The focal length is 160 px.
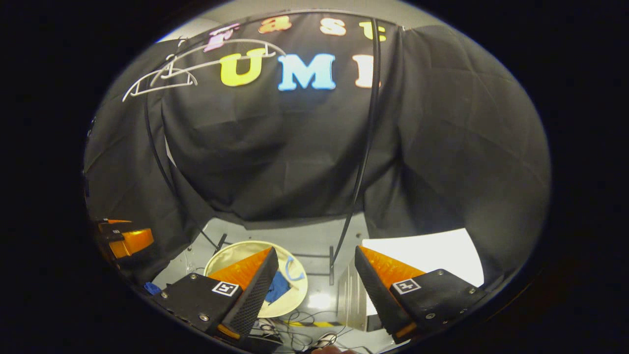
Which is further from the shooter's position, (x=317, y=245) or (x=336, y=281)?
(x=317, y=245)

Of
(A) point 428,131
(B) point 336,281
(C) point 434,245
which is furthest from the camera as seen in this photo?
(B) point 336,281

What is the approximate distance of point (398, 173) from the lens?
96.7 cm

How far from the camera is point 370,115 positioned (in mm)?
326

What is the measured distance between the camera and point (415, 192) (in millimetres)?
792

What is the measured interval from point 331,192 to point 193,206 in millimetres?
1094

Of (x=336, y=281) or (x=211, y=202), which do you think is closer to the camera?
(x=336, y=281)

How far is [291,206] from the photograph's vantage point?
1.112 m

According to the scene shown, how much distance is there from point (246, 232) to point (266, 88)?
44.46 inches

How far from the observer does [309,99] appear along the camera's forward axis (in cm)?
78.6

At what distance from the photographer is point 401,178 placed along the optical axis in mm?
934

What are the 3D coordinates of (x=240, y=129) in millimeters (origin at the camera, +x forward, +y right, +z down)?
(811, -450, -346)

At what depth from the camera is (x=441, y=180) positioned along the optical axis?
0.575 m

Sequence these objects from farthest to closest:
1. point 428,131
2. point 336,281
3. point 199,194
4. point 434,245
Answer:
point 199,194 > point 336,281 > point 428,131 > point 434,245

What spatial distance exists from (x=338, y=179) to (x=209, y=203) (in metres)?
1.054

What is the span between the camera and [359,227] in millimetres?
1196

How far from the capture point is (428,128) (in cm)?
60.5

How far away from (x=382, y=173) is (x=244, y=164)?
0.930 meters

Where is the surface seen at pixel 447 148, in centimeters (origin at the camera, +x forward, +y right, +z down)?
(49.9, 58.4, -16.0)

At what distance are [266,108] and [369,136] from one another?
2.260ft

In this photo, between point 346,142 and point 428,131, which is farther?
point 346,142

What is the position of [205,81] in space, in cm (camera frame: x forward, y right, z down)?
(59.3, -68.5, -69.5)

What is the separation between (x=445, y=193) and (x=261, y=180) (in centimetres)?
107.4
